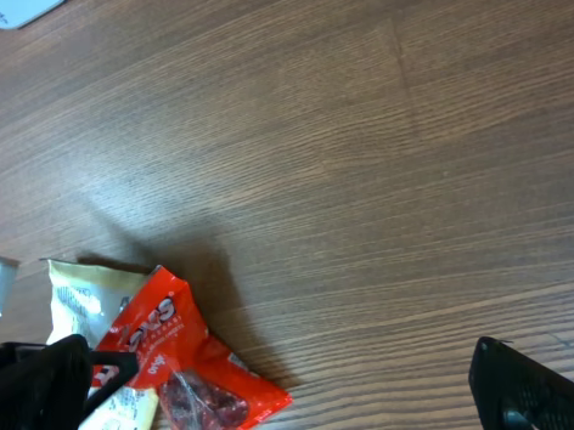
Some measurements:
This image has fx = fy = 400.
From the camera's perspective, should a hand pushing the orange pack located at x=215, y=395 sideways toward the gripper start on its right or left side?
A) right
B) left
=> B
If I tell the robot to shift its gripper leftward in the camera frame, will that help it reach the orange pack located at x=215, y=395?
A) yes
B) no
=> A
